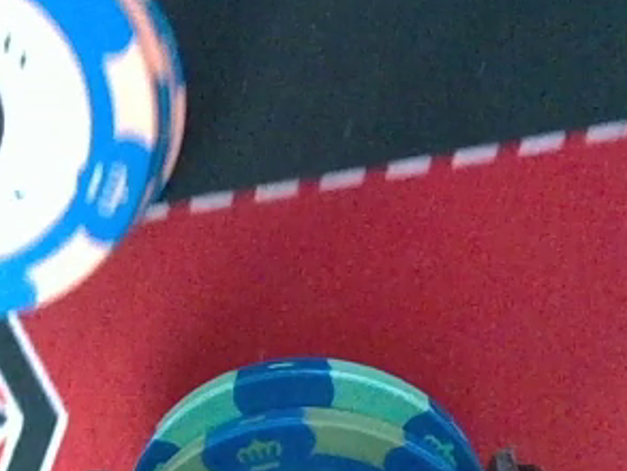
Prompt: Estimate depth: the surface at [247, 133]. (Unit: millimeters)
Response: Depth: 95 millimeters.

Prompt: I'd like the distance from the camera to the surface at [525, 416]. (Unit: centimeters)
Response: It's roughly 10.2 centimeters from the lens.

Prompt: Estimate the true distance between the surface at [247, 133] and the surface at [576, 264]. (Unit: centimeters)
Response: About 4.1 centimeters, straight-line.

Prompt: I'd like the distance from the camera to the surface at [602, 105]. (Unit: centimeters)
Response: It's about 9.4 centimeters away.

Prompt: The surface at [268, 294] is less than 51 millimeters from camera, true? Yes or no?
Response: No.

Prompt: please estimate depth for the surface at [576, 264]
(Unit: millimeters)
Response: The camera is 98 millimeters from the surface at [576, 264].

